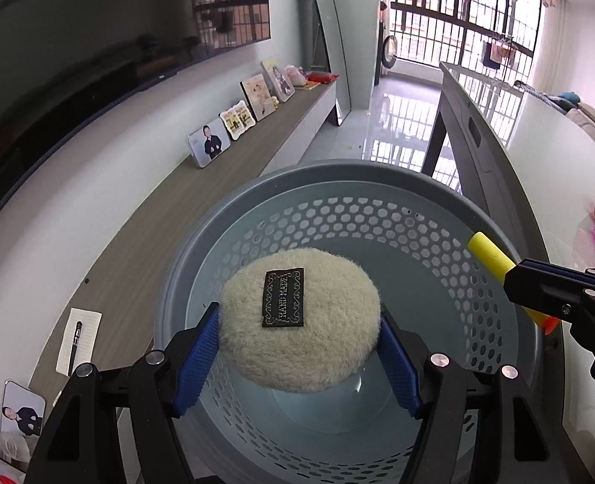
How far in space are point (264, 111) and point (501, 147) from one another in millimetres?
1014

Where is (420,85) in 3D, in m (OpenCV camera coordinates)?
(1.704, -2.155, 2.823)

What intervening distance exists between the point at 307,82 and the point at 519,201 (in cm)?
152.2

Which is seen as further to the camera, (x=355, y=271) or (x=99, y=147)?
(x=99, y=147)

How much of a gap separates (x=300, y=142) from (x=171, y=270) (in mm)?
1077

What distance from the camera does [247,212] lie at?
20.7 cm

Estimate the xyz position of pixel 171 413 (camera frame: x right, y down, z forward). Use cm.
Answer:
(-3.6, 5.0, 5.7)

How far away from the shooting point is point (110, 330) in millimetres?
442

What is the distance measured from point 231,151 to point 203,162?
0.120 metres

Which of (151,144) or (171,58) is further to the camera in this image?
(151,144)

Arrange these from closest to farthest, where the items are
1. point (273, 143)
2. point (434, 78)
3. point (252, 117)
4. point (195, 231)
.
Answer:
point (195, 231)
point (273, 143)
point (252, 117)
point (434, 78)

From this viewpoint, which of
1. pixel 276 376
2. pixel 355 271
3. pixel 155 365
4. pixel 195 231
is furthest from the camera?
pixel 195 231

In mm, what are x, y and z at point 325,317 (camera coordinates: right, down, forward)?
(10, 28, 94)

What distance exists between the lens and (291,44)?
135.2 centimetres

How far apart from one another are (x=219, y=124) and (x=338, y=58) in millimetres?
1466

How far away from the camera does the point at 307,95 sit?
1.253m

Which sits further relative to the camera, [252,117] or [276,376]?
[252,117]

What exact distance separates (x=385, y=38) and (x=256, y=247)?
10.770 feet

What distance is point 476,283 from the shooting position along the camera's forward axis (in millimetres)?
191

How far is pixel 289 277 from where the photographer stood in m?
0.104

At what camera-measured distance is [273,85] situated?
1.096 m

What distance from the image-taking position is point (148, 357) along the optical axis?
0.228 feet

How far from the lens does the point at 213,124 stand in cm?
79.5
